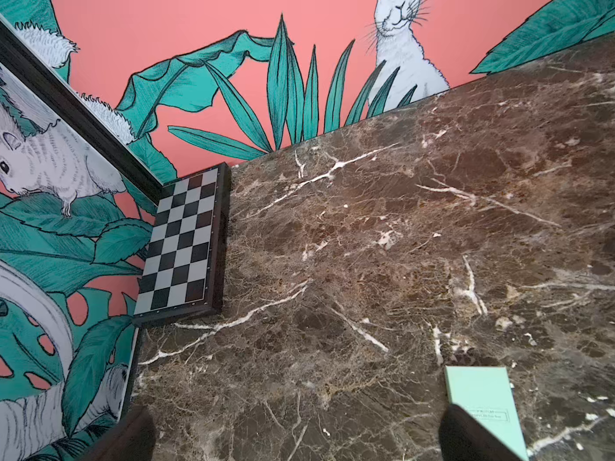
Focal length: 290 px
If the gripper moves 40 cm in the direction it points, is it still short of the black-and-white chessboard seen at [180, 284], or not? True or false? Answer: false
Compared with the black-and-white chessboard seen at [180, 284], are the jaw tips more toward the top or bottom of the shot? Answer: bottom
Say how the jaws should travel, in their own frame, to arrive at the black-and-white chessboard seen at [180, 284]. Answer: 17.7 cm left / 16.1 cm down / 33.0 cm forward
